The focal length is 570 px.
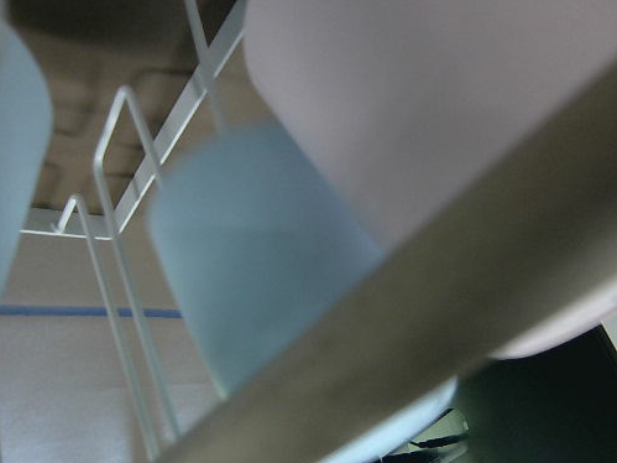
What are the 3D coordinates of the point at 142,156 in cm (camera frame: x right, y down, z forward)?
(-7.5, -3.4, 26.4)

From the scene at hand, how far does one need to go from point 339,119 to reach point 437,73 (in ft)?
0.072

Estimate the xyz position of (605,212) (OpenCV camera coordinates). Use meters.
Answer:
(0.029, -0.002, 0.055)

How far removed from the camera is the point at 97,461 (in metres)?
0.596

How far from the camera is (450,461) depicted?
56.6 centimetres

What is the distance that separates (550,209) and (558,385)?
1.500ft

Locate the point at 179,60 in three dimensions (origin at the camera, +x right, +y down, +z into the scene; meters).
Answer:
(-0.050, -0.067, 0.227)

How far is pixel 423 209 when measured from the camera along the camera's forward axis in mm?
99

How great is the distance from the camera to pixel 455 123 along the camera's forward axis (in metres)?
0.095

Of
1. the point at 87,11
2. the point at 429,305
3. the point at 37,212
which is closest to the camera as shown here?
the point at 429,305

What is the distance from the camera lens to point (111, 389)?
46.4 cm

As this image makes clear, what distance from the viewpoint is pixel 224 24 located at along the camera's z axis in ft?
0.696

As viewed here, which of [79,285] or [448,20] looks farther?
[79,285]

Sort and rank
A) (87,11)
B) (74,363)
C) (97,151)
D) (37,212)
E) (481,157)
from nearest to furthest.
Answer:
(481,157)
(87,11)
(97,151)
(37,212)
(74,363)

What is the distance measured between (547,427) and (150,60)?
41.9 centimetres

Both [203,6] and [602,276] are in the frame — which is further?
[203,6]

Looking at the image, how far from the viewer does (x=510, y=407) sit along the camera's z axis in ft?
1.634

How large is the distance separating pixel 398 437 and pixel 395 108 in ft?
0.273

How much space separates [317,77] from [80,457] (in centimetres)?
57.2

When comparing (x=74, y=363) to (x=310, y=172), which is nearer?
(x=310, y=172)

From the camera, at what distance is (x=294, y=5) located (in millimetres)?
116

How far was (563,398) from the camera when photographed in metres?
0.451

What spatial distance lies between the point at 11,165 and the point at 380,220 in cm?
6.6
